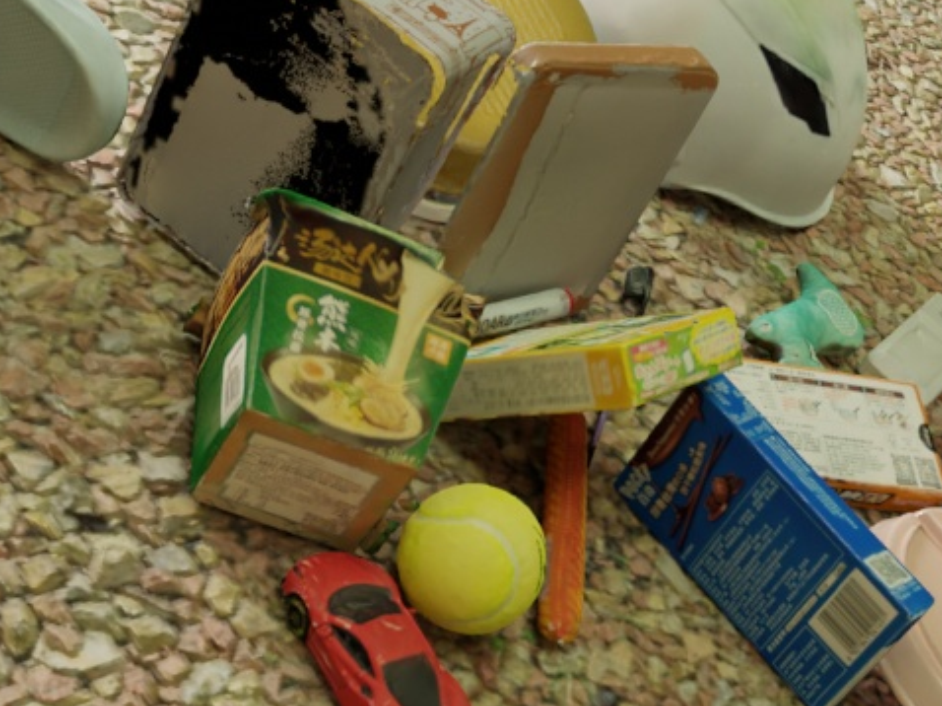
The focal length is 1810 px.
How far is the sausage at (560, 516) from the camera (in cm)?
87.1
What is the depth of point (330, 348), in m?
0.74
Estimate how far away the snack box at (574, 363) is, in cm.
87.1
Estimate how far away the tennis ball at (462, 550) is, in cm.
78.9
